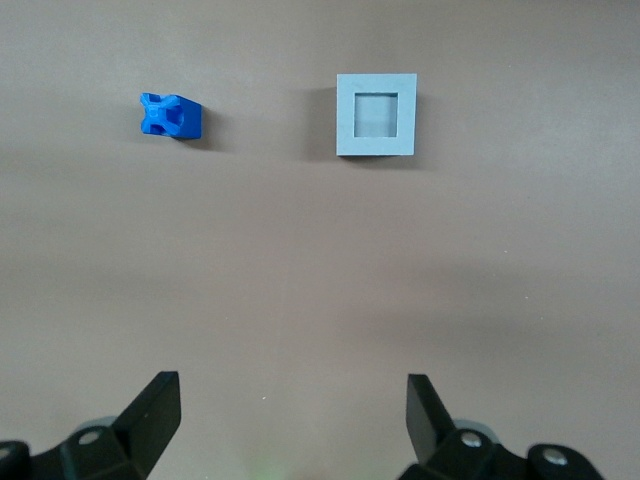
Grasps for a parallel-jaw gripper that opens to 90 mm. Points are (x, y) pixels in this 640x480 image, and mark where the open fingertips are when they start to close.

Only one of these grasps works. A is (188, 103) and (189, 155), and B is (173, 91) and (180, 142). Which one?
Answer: B

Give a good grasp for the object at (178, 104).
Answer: [[163, 154], [166, 78]]

